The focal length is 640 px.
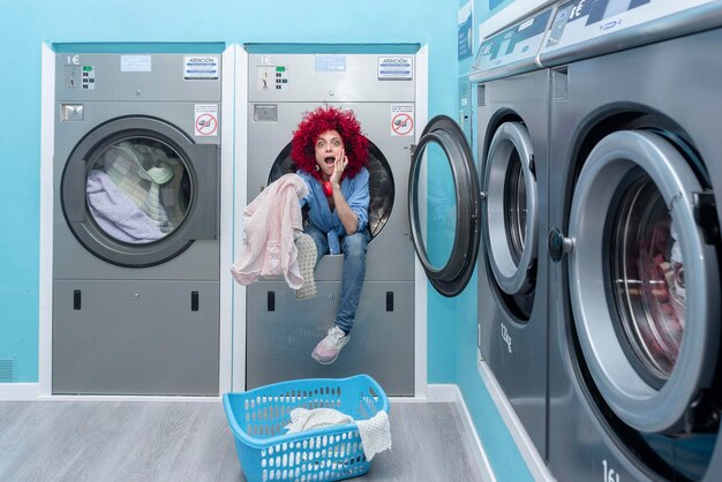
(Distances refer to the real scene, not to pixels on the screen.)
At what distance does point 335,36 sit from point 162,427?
1.86m

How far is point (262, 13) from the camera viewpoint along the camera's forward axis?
2.92 meters

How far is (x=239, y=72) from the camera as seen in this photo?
291 cm

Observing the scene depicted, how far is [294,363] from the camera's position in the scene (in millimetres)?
2939

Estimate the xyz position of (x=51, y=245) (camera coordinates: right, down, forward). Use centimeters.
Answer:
(-142, 2, 293)

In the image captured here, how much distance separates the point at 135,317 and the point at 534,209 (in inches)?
82.7

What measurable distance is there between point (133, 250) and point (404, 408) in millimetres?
1422

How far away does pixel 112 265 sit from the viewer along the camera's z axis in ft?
9.59

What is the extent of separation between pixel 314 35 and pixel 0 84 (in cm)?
144

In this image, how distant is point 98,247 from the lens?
2.89m

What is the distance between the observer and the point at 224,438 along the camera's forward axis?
2557 millimetres

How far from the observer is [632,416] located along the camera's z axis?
93cm

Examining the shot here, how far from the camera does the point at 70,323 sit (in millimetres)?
2949

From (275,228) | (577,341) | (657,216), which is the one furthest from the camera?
(275,228)

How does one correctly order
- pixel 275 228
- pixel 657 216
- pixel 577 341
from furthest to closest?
pixel 275 228, pixel 577 341, pixel 657 216

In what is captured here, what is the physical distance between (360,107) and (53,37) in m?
1.43

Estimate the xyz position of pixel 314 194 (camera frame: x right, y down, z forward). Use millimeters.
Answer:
(-204, -204, 2793)

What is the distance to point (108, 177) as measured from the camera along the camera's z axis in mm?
2953

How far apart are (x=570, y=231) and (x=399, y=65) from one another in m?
1.86

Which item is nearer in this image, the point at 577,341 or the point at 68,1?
the point at 577,341

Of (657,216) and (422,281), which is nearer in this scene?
(657,216)

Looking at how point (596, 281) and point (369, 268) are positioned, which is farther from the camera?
point (369, 268)

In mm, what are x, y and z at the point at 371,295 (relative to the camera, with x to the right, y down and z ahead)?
(50, 251, 2938)
